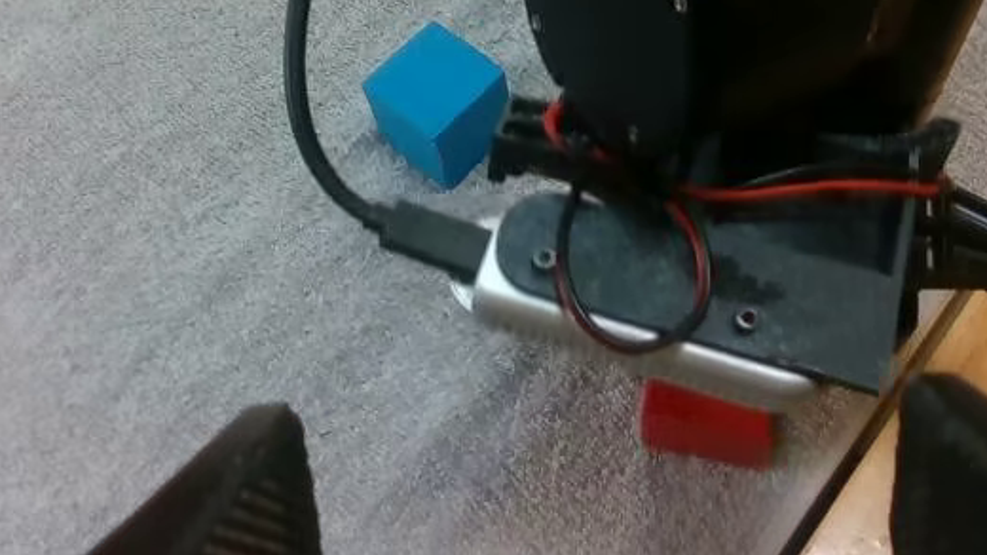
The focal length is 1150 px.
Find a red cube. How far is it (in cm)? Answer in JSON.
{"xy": [708, 422], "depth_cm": 34.9}
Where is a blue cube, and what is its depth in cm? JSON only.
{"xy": [435, 101], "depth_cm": 42.0}
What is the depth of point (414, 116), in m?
0.42
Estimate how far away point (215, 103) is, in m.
0.48
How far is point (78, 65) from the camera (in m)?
0.50
